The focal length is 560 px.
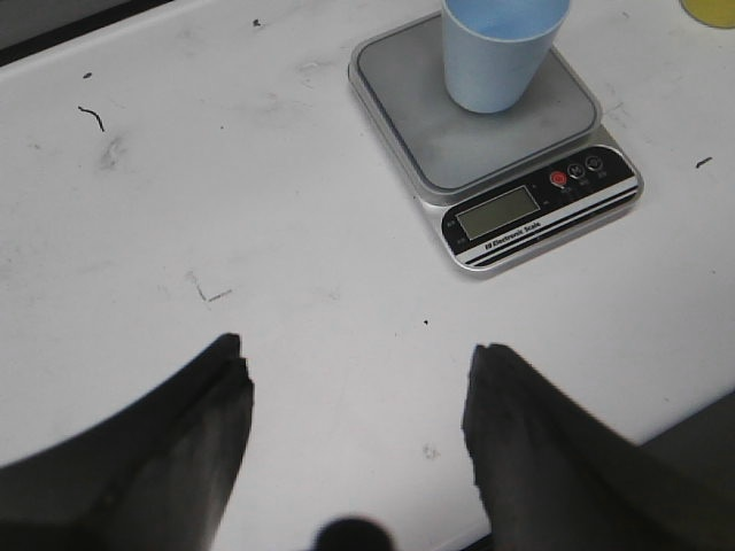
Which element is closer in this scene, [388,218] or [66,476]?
[66,476]

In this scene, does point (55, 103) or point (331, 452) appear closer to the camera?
point (331, 452)

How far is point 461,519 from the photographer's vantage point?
32.7 centimetres

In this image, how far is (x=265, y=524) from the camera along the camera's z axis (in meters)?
0.329

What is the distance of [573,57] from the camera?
46.2cm

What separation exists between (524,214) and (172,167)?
0.864ft

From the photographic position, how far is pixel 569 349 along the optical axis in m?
0.365

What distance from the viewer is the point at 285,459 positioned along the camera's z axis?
34.3 cm

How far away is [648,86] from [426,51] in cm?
18.0

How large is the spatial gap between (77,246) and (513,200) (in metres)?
0.311

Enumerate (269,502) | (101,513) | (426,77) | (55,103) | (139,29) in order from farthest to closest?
(139,29), (55,103), (426,77), (269,502), (101,513)

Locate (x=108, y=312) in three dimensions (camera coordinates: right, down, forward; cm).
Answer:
(-17.7, 4.3, 38.6)

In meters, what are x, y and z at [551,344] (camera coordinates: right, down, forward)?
(0.119, 0.062, 0.366)

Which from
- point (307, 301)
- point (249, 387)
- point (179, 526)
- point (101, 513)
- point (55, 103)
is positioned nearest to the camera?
point (101, 513)

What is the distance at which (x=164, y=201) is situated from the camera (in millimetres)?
421

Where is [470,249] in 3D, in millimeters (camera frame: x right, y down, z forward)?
(68, 0, 375)

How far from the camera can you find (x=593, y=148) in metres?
0.403

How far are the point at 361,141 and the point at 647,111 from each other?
222 mm

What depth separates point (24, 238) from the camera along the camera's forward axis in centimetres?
41.2

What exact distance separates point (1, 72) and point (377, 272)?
36.5cm

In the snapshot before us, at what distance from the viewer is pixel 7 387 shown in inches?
14.46
